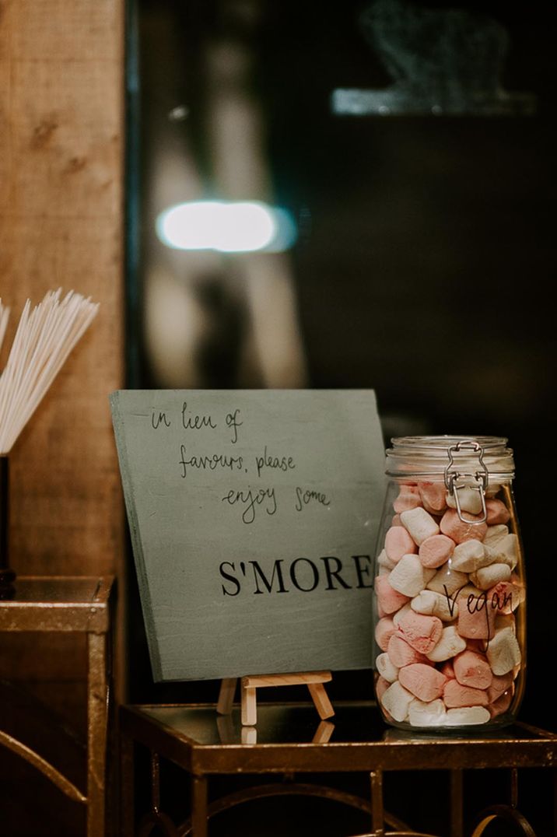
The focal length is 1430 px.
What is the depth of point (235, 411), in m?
1.136
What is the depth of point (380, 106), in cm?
132.8
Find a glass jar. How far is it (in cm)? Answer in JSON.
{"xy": [449, 586], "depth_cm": 105.5}
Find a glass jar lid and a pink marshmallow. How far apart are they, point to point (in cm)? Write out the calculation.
Glass jar lid: pixel (449, 457), depth ≈ 107.6 cm
Pink marshmallow: pixel (476, 617), depth ≈ 105.6 cm
Difference in the image plane ≈ 11.9 cm
Depth difference = 107.6 − 105.6 = 2.0 cm
Distance = √(difference in the image plane² + depth difference²) = √(11.9² + 2.0²) = 12.1 cm
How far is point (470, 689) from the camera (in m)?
1.058
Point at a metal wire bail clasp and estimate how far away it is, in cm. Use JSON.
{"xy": [459, 476], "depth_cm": 107.4}
